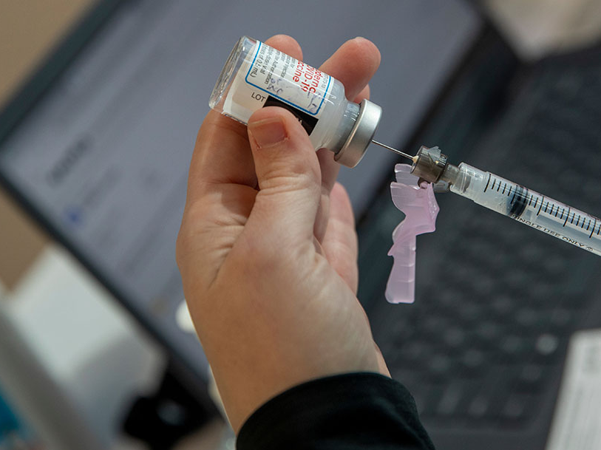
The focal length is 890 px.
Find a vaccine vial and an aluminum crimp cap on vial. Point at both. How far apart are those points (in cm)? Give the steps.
Vaccine vial: pixel (296, 95), depth ≈ 24.1 cm
Aluminum crimp cap on vial: pixel (360, 135), depth ≈ 25.4 cm
Gap in the image plane ≈ 2.0 cm
Depth gap = 25.4 - 24.1 = 1.3 cm
Distance = √(gap in the image plane² + depth gap²) = √(2.0² + 1.3²) = 2.4 cm
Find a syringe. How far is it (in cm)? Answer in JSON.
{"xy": [551, 218], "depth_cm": 28.3}
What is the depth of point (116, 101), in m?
0.359
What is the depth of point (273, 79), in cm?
23.9
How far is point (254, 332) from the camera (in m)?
0.221
